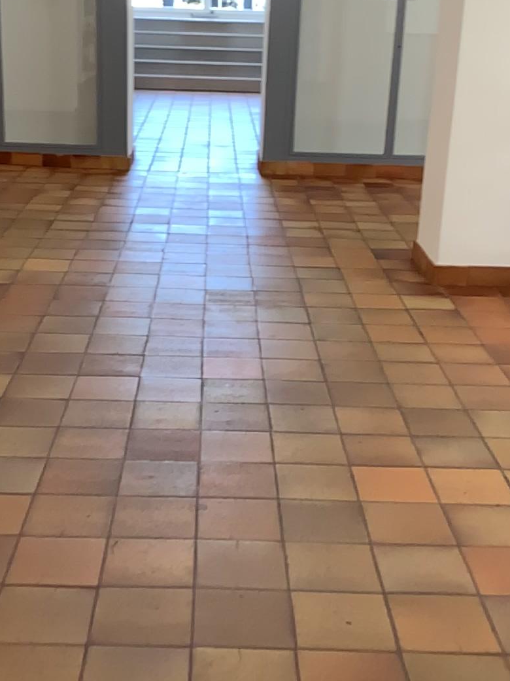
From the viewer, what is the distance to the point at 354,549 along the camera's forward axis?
3.04 m

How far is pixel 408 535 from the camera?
123 inches

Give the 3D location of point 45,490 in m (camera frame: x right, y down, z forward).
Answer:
(-0.66, 0.47, 3.29)

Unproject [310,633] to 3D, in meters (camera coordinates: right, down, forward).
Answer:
(0.14, 0.73, 2.66)

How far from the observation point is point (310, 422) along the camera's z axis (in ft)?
12.7

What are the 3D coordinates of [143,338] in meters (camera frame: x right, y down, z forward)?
(-0.50, -0.01, 4.66)

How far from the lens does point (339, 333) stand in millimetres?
4816

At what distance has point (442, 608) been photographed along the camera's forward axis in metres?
2.78

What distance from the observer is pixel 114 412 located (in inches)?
153

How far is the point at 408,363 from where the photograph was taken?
4487 mm

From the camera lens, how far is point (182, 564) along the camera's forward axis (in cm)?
293

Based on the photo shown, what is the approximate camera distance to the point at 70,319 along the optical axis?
487cm
